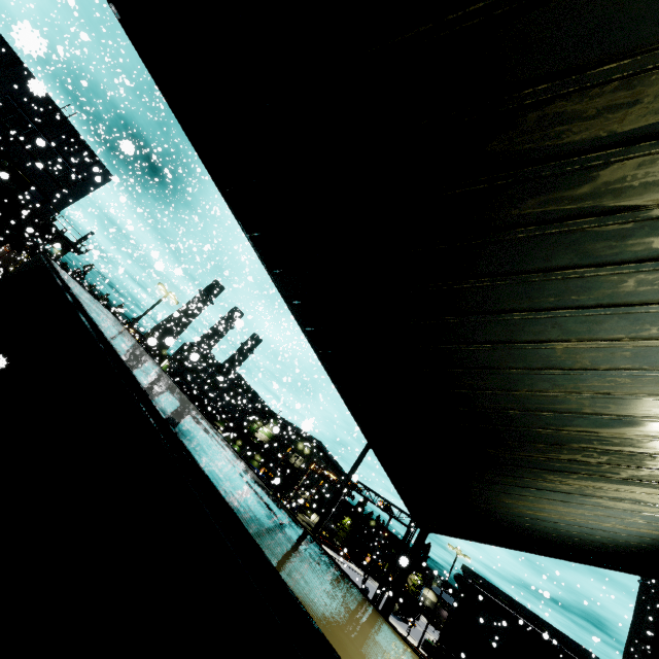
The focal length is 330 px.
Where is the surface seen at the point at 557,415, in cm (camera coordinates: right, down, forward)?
(301, 113, 435)

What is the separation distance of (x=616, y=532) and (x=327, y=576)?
7356 millimetres

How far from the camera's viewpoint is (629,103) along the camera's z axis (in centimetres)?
193

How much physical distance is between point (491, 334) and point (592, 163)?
179 cm

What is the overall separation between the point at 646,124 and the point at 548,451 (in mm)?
4652

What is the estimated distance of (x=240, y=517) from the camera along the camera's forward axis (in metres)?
2.26

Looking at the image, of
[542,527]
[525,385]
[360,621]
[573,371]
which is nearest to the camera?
[360,621]

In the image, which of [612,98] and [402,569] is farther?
[402,569]

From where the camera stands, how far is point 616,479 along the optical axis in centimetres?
520

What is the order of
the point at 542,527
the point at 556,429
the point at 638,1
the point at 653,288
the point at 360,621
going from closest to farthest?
the point at 638,1 < the point at 360,621 < the point at 653,288 < the point at 556,429 < the point at 542,527

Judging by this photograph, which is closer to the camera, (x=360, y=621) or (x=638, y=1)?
(x=638, y=1)

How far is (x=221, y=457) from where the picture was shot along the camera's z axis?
388cm

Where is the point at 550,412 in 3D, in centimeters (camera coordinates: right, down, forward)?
(291, 109, 434)

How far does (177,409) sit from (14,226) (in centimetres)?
3472

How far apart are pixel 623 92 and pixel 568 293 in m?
1.56

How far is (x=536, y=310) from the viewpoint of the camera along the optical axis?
3.18m

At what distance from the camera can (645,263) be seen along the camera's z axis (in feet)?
8.50

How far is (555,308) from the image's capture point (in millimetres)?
3111

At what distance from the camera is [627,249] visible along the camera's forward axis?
8.36ft

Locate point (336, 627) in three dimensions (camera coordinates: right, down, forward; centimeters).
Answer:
(4, 173, 191)

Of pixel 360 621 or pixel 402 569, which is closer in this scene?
pixel 360 621

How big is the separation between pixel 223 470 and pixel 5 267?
60659mm

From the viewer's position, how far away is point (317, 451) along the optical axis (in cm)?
7081
